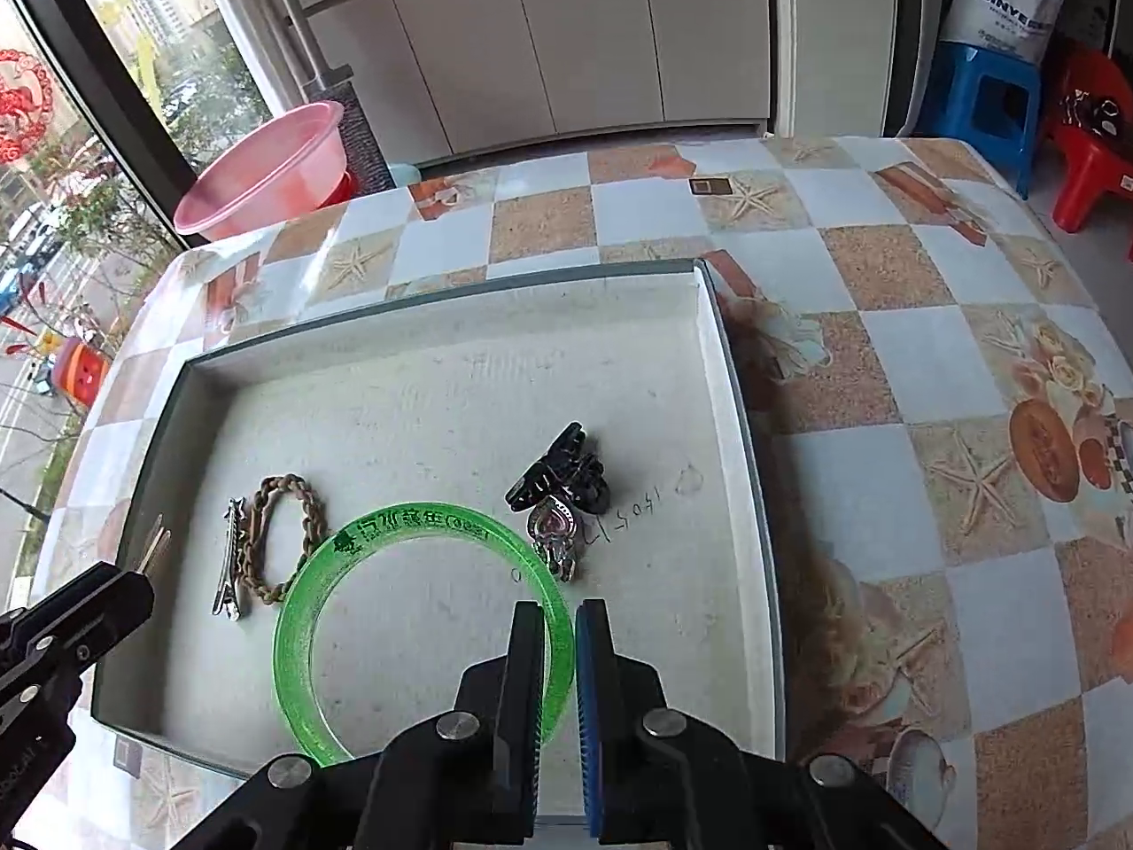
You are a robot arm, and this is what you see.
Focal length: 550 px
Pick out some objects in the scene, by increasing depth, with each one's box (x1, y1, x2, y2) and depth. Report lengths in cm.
- black hair claw clip: [506, 422, 610, 515], 20.0 cm
- silver pendant: [527, 495, 580, 582], 20.1 cm
- white rectangular tray: [93, 261, 783, 773], 24.7 cm
- pink plastic basin: [174, 101, 346, 239], 70.1 cm

